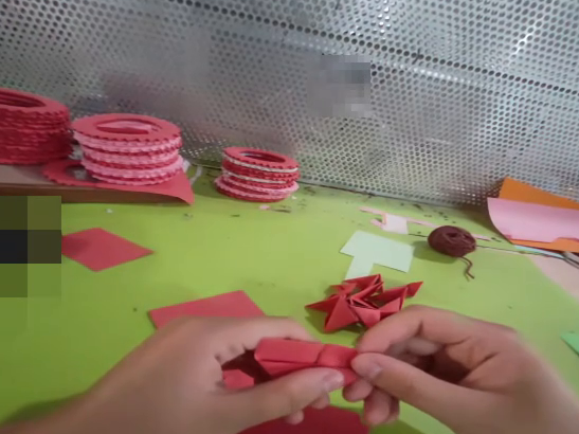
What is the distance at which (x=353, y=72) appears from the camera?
1363mm

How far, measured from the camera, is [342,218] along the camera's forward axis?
48.6 cm

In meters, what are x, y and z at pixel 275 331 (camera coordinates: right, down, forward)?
(-0.006, 0.061, 0.126)

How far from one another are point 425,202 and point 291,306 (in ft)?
1.67

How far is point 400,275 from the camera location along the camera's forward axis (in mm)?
342

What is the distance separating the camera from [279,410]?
10.9 centimetres

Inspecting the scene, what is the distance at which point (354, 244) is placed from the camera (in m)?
0.40

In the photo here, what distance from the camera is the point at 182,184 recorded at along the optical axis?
454 millimetres

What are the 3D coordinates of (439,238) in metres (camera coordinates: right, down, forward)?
(0.181, 0.036, 0.402)

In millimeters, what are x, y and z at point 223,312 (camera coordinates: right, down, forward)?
(-49, 94, 237)

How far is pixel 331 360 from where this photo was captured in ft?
0.42

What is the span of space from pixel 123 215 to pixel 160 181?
8.2cm

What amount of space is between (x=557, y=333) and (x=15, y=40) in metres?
2.00

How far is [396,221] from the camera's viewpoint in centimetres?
50.6

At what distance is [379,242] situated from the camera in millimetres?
412

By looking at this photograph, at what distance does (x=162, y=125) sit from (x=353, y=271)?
33.2cm

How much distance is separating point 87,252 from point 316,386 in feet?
0.85
